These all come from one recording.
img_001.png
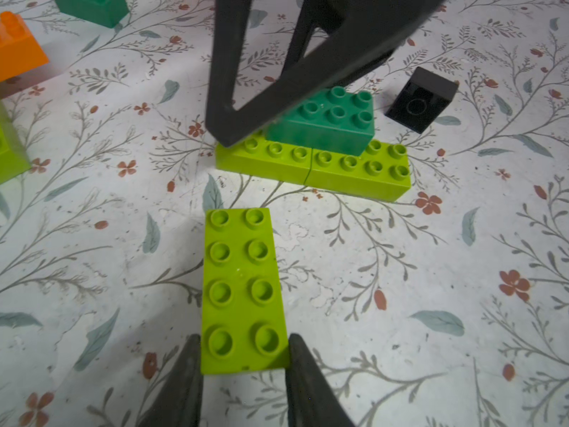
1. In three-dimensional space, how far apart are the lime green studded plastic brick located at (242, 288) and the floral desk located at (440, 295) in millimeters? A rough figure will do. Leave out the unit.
125
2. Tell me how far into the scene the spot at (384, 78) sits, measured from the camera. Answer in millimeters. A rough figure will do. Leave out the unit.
227
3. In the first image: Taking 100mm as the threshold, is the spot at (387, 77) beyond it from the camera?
Yep
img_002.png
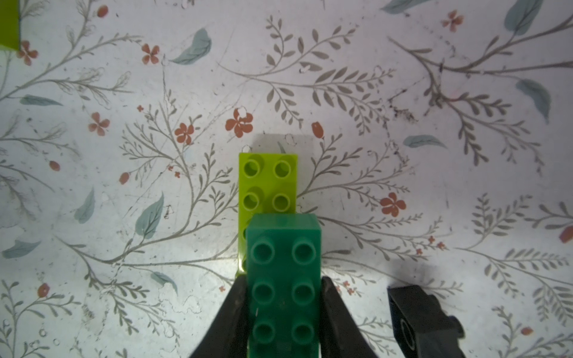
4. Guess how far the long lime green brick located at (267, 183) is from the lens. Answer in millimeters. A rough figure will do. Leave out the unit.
107
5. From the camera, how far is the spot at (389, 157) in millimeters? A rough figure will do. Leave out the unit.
121
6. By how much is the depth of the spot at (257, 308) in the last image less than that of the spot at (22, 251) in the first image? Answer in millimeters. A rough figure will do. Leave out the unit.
37
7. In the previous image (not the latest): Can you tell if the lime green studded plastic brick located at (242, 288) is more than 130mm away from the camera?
Nope
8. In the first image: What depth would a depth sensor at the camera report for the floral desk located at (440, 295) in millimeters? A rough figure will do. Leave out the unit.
156
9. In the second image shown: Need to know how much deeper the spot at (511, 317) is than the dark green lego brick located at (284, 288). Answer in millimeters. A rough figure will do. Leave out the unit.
43
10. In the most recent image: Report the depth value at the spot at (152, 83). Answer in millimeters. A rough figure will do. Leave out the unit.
127
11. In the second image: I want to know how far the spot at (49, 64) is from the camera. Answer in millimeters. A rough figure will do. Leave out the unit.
130
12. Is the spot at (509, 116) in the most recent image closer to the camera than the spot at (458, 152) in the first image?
Yep
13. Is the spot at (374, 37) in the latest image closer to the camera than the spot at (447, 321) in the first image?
Yep
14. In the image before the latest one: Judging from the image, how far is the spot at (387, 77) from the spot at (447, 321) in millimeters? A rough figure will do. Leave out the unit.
187
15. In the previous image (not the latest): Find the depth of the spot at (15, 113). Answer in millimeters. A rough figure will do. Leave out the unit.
154
